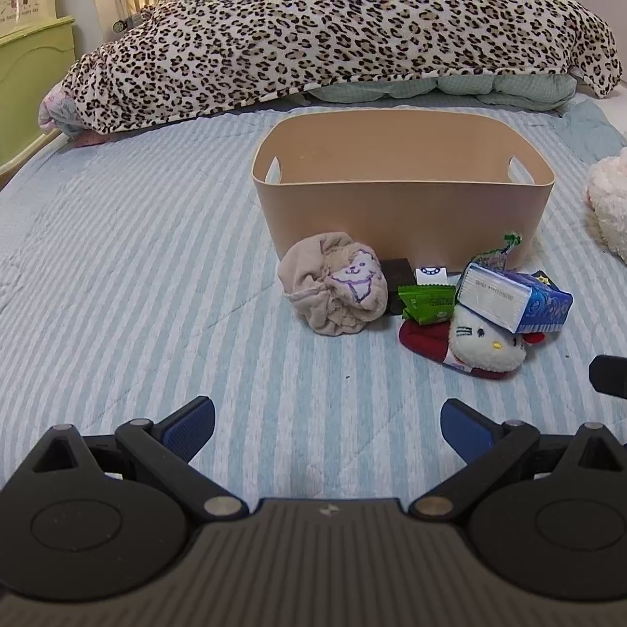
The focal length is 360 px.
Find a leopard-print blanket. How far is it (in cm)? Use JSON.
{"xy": [329, 53], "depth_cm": 61.6}
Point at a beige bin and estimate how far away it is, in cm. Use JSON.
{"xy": [401, 212], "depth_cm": 30.0}
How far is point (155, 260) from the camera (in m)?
0.410
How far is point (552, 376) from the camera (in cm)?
27.7
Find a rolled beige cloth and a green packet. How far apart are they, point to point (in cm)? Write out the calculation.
Rolled beige cloth: at (333, 290), depth ~ 29.6 cm
Green packet: at (428, 302), depth ~ 27.7 cm
Difference in the image plane ~ 7.5 cm
Depth difference = 29.6 - 27.7 = 1.9 cm
Distance = sqrt(difference in the image plane**2 + depth difference**2) = sqrt(7.5**2 + 1.9**2) = 7.7 cm
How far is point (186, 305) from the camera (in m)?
0.361
